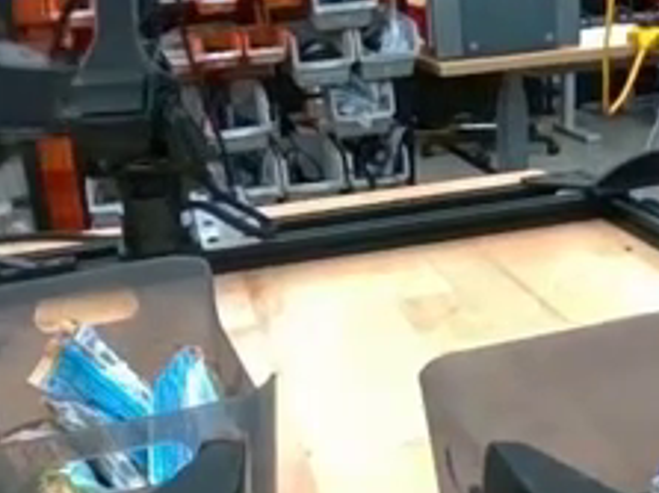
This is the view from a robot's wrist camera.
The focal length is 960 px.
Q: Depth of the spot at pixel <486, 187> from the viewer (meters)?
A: 0.853 metres
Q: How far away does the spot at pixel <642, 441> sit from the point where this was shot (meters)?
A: 0.405 metres
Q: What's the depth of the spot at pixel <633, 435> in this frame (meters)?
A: 0.403 metres
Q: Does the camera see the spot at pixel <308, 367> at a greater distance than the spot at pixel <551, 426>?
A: yes
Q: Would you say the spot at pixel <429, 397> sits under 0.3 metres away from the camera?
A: no
